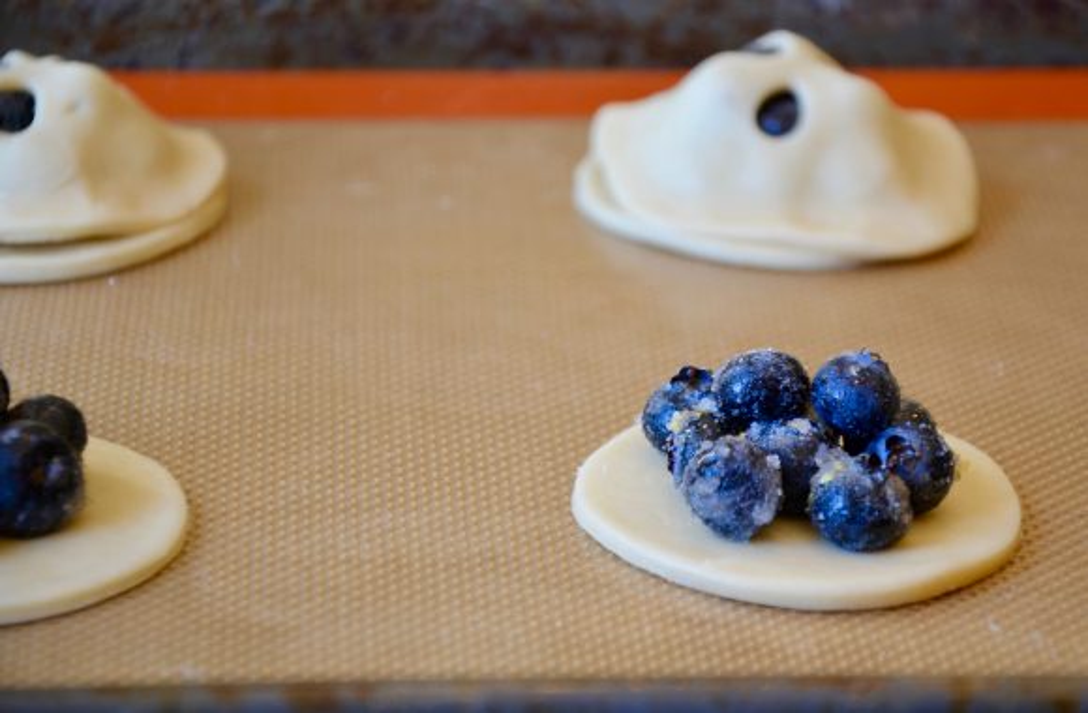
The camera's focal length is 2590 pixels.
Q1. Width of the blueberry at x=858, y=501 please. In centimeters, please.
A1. 1.7 cm

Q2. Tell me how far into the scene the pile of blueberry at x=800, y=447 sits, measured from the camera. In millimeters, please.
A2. 402 mm

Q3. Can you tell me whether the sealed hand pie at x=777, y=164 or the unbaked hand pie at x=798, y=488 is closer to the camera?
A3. The unbaked hand pie

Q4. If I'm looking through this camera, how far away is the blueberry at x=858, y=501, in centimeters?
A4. 39.7 cm

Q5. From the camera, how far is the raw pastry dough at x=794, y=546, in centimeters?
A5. 40.5 cm

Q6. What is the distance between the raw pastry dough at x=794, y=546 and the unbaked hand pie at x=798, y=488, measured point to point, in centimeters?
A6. 0.9 cm

